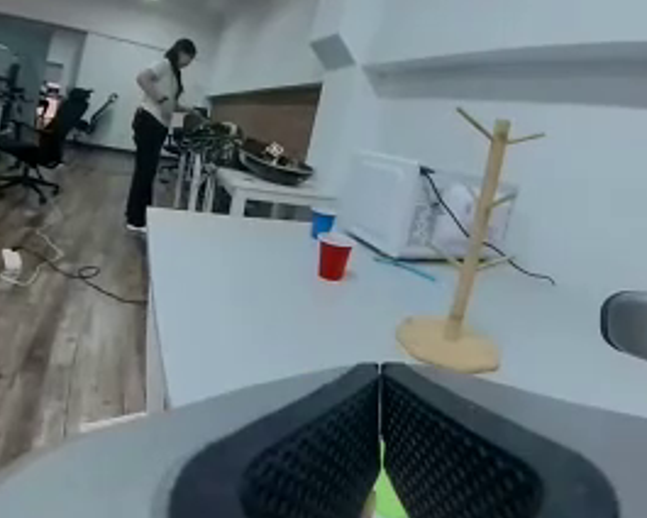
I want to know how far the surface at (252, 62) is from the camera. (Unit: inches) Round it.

Around 152 inches.

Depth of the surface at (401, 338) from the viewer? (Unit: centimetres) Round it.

Estimated at 53 centimetres.

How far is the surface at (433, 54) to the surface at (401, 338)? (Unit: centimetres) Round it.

Around 135 centimetres, point to point.

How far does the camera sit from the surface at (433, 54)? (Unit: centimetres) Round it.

Close to 138 centimetres.

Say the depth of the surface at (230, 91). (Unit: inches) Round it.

I'd estimate 177 inches.

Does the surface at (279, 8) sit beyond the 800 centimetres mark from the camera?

No.

